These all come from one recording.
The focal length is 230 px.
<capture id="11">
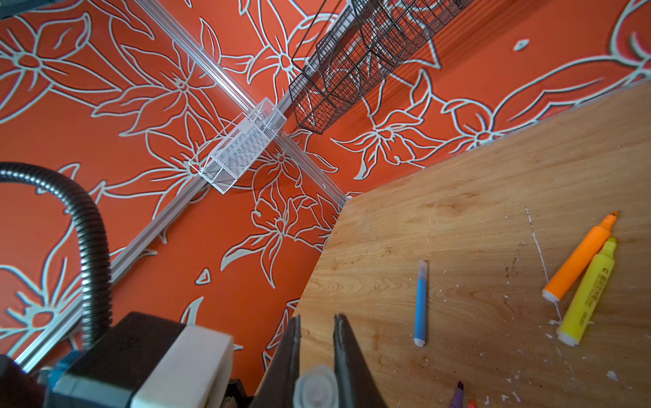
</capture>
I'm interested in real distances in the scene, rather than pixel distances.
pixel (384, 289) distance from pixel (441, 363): 0.16 metres
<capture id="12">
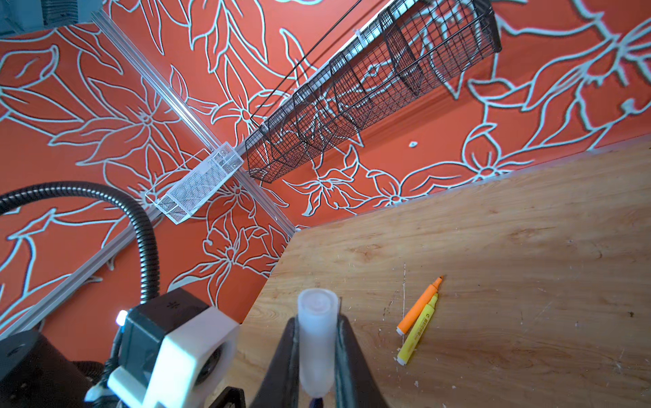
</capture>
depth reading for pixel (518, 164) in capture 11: 0.41 metres
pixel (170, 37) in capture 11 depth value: 0.71 metres
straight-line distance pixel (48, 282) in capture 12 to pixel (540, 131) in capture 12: 1.10 metres
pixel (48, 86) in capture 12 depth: 0.60 metres
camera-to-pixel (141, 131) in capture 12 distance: 0.73 metres
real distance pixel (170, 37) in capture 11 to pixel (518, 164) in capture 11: 0.97 metres
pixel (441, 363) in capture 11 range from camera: 0.30 metres
